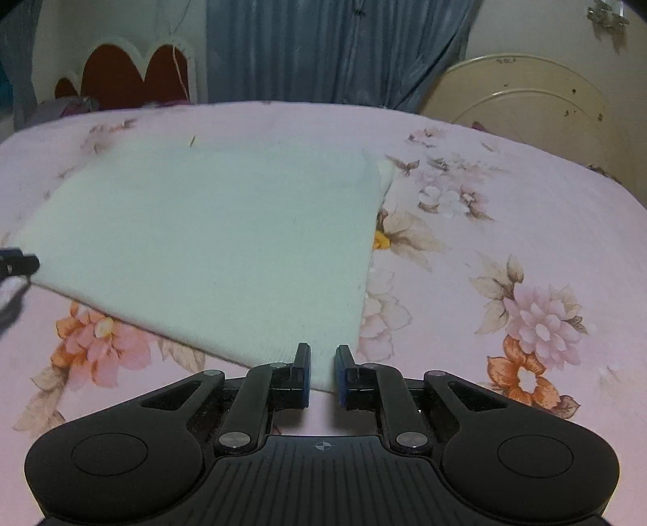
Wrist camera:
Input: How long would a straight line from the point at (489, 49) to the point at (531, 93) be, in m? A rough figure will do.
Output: 0.33 metres
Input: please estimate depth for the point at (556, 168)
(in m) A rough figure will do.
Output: 0.44 metres
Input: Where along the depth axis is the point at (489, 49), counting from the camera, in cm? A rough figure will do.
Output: 102 centimetres
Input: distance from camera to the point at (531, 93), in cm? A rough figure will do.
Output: 110 centimetres
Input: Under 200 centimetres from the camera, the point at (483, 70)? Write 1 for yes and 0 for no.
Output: 1
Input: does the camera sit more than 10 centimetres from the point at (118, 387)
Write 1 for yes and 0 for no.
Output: 1
